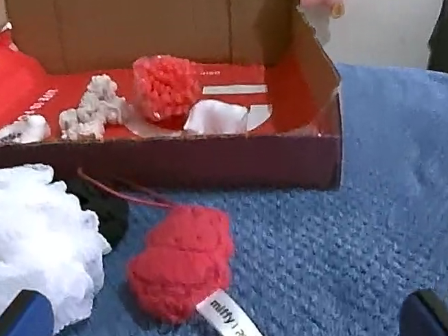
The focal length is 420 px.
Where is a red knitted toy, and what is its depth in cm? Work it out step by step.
Location: (164, 82)
Edges: (134, 88), (200, 88)
Size in pixels = 200 - 134 = 66 px
Real size ≈ 5.0 cm
Depth = focal length × real size / size in pixels = 420 × 5.0 / 66 = 31.8 cm
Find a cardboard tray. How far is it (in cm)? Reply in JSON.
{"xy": [221, 7], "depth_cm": 44.4}
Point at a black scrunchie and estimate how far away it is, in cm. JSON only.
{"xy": [111, 209], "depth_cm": 21.5}
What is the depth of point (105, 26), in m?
0.460
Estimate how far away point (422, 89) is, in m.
0.421
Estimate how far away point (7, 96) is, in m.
0.406
